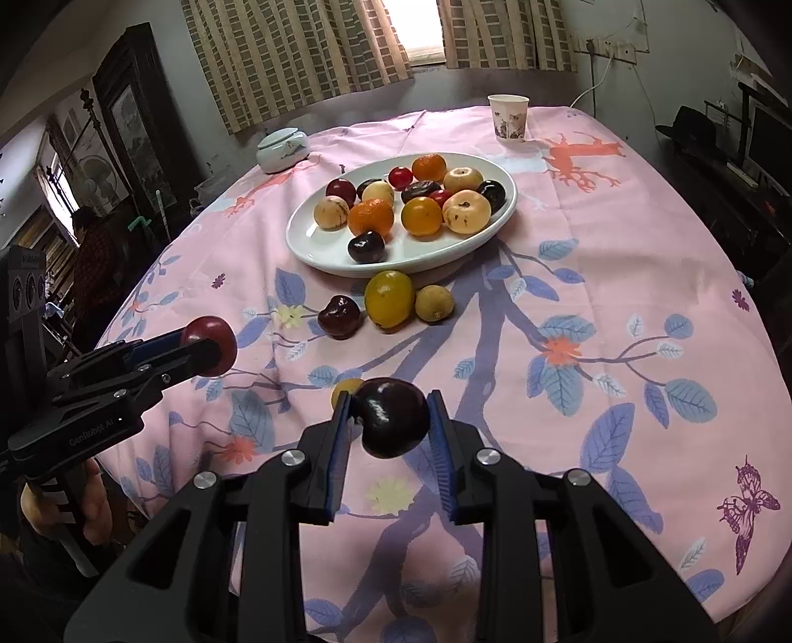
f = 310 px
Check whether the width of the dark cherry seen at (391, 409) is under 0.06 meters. Yes.
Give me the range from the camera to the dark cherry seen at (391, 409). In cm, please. 10.7 centimeters.
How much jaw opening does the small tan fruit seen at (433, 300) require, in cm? 2.8 centimeters.
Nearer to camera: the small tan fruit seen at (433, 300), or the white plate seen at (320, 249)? The small tan fruit.
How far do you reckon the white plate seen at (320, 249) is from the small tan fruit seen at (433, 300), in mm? 161 millimeters.
